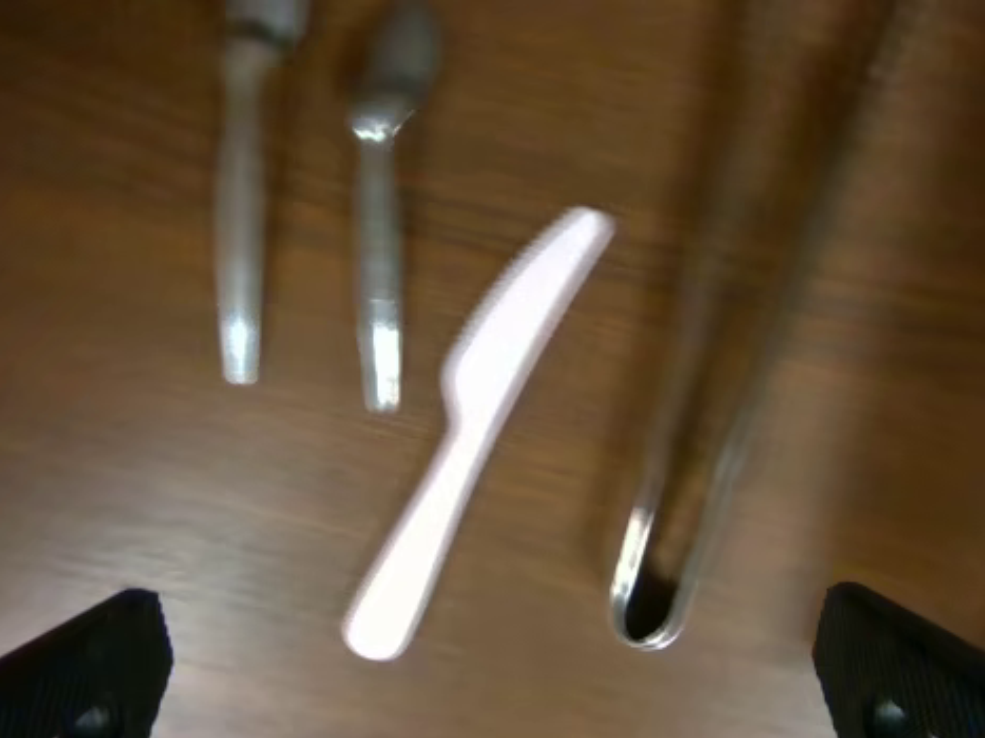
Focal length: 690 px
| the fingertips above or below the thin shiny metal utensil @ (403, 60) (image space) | Below. |
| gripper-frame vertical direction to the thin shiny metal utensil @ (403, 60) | Up. |
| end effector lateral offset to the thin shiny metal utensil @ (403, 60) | Left by 2.9 cm. |
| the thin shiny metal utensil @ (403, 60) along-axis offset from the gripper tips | 16.4 cm. |
